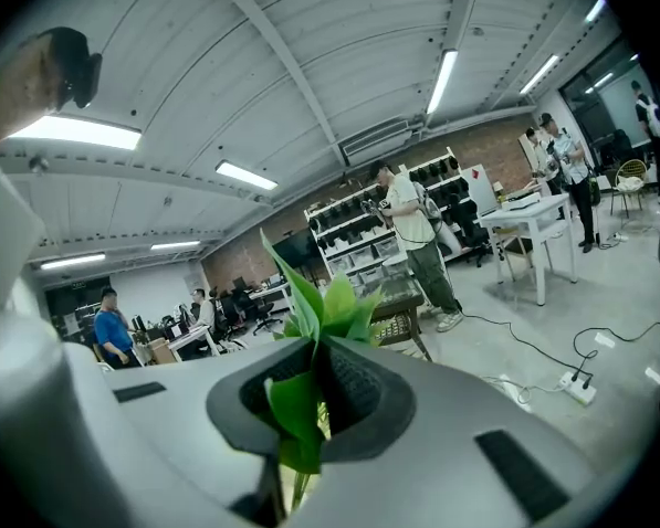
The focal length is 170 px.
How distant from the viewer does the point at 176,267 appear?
3.841m

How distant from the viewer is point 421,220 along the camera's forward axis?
138.0cm

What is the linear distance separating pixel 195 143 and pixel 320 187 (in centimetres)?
267.4

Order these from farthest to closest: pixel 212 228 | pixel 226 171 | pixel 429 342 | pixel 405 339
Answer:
pixel 212 228
pixel 226 171
pixel 429 342
pixel 405 339

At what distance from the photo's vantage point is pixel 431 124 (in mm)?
2523

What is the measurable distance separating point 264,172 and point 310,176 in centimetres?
118.3

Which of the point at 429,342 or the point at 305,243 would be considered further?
the point at 305,243

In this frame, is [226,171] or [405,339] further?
[226,171]

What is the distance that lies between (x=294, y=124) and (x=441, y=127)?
9.697ft

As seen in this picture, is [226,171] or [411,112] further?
[411,112]

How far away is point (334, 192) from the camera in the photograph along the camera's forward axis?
3.548 m

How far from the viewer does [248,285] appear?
4.471 meters

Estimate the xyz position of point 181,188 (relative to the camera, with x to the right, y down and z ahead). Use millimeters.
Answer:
(-2098, -1069, 1732)

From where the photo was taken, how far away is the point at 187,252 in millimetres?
3987

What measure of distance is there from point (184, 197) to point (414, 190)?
3.420 metres

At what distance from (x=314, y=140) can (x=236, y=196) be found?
177.8 cm

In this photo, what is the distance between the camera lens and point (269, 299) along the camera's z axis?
14.211 feet

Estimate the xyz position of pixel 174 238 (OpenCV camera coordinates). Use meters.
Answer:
(-3.735, -0.597, 3.045)

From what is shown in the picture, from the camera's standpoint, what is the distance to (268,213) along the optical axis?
397.5cm

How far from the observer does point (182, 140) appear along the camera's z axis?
122.1 centimetres

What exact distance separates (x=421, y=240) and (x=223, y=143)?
2597 millimetres

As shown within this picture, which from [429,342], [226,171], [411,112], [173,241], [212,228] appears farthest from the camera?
[212,228]

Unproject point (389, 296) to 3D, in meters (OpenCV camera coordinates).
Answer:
(0.401, 0.220, 1.085)
